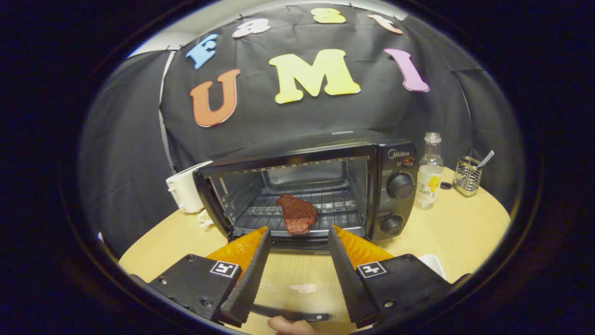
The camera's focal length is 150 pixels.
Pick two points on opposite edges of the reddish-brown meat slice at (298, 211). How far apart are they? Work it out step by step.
Real size ≈ 6.8 cm
Opposite edges: (283, 217), (313, 206)
Apparent size = √((313 - 283)² + (217 - 206)²) = 32 px
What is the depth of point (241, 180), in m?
0.352
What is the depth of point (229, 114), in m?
0.582
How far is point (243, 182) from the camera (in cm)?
36.1
